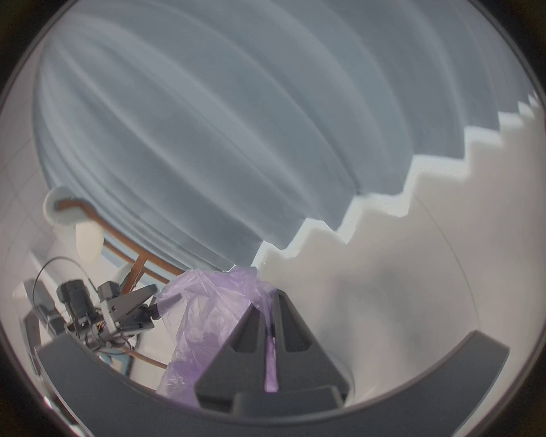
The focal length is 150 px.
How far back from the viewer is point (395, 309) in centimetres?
19.4

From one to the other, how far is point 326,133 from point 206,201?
423mm

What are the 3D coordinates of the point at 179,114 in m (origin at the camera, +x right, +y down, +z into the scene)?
(-0.238, -0.269, 0.290)

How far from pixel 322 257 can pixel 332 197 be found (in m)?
0.168

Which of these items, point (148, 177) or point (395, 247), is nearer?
point (395, 247)

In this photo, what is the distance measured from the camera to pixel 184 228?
46.9cm

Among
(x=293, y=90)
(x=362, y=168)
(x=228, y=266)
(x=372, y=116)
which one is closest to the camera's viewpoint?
(x=372, y=116)

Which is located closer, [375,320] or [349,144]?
[375,320]

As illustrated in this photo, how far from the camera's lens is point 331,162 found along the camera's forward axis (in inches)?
13.29

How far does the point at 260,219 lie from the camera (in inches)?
17.66

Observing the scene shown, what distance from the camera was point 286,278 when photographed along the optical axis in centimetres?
44.1

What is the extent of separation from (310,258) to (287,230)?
0.120 meters

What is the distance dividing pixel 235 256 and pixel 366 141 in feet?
1.794

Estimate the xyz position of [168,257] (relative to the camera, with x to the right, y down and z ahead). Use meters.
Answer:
(-0.630, 0.231, 0.767)

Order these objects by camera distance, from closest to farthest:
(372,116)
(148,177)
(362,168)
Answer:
1. (372,116)
2. (362,168)
3. (148,177)

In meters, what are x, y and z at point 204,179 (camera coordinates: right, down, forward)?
(-0.177, -0.106, 0.362)

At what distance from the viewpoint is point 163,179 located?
41.2 centimetres

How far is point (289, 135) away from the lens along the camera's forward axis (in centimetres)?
28.0

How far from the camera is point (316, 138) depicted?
1.013 feet

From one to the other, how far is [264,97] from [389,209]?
1.303ft

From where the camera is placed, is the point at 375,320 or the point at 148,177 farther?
the point at 148,177

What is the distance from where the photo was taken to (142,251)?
0.368 meters

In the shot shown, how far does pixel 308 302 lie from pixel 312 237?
19.9 centimetres
